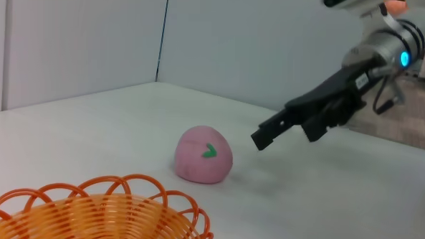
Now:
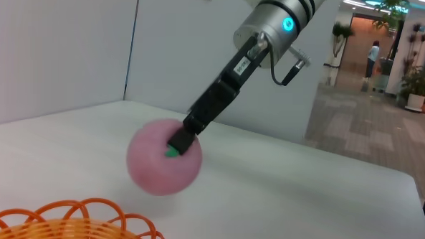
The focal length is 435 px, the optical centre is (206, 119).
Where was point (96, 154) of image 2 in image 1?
[131, 134]
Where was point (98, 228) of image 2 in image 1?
[140, 204]
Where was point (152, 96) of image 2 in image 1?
[183, 78]
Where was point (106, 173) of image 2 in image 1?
[142, 152]
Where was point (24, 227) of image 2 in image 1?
[68, 202]
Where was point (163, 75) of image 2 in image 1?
[195, 56]
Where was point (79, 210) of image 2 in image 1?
[120, 186]
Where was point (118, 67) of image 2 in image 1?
[150, 48]
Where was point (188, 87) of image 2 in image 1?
[220, 68]
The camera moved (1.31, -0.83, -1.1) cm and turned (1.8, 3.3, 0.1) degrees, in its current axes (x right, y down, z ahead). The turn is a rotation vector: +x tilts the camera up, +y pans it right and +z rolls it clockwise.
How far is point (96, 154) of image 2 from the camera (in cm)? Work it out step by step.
Same point in image 1: (131, 134)
Lens distortion: small
Without the rotation = (131, 134) rotated by (-1.8, -3.3, -0.1) degrees = (105, 148)
Disparity in x = 105 - 96 = 9 px, too small to triangulate
Depth by eye: about 55.1 cm
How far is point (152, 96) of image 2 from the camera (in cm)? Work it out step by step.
Same point in image 1: (183, 78)
Lens distortion: small
Without the rotation = (183, 78) rotated by (-1.8, -3.3, -0.1) degrees = (158, 92)
Disparity in x = 158 - 152 = 6 px, too small to triangulate
Depth by eye: about 85.5 cm
